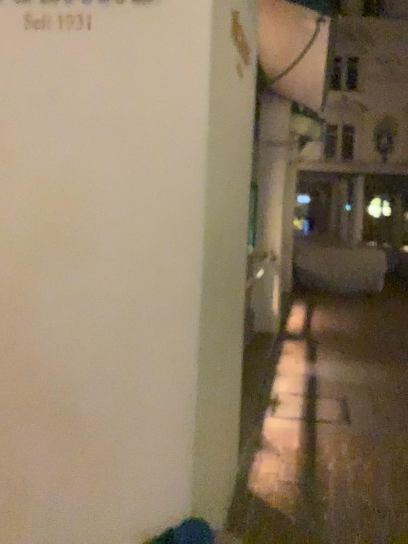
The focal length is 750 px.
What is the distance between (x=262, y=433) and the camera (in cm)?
487

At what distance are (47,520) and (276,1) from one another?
2782 mm

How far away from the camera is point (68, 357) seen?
2499mm

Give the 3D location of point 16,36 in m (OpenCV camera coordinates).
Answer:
(-0.61, -0.77, 2.44)

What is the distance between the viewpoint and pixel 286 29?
4115mm

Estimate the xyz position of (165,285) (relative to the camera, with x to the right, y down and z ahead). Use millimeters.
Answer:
(-124, 42, 2418)

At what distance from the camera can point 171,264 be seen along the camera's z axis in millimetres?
2415

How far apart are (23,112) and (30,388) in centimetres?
91

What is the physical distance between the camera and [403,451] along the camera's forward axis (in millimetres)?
4768

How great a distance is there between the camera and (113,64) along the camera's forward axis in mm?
2374

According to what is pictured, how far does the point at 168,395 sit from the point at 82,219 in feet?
2.09

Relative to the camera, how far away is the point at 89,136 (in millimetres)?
2412

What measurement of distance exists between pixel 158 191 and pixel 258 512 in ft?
6.71

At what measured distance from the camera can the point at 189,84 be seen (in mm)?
2327

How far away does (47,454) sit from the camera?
2.55 m

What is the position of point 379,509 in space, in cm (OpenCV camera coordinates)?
(91, 123, 391)
